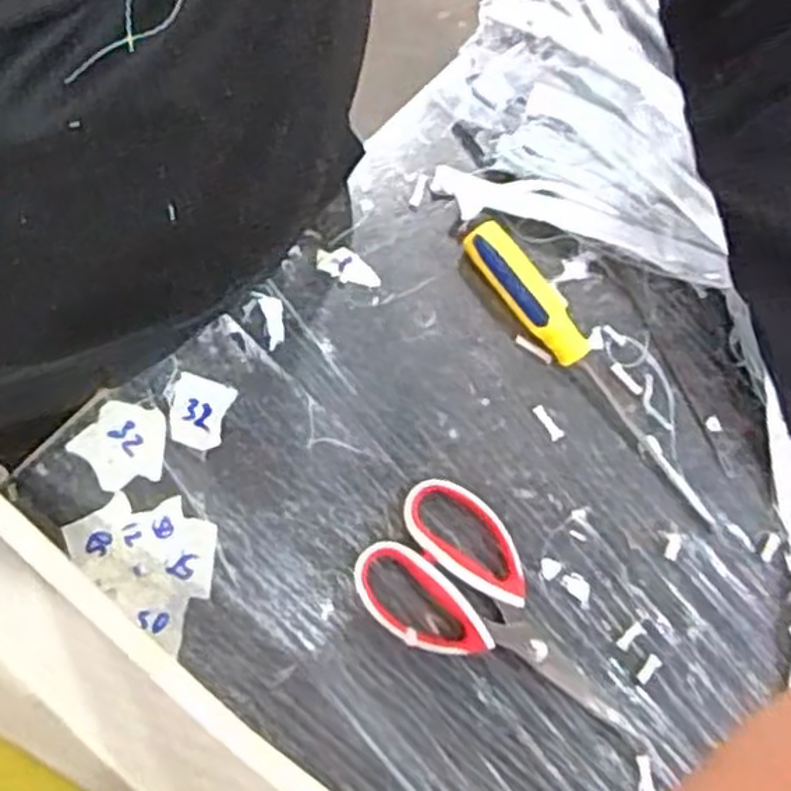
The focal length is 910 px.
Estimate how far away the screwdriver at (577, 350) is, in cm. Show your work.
Opposite edges: (480, 222), (708, 526)
Physical size across the view ~ 25.8 cm
Apparent size = sqrt((708 - 480)**2 + (526 - 222)**2) = 380 px
Distance from the camera = focal length * physical size / apparent size = 910 * 25.8 / 380 = 61.8 cm
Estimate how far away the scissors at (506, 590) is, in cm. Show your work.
Opposite edges: (375, 542), (641, 748)
Physical size across the view ~ 21.2 cm
Apparent size = sqrt((641 - 375)**2 + (748 - 542)**2) = 336 px
Distance from the camera = focal length * physical size / apparent size = 910 * 21.2 / 336 = 57.4 cm
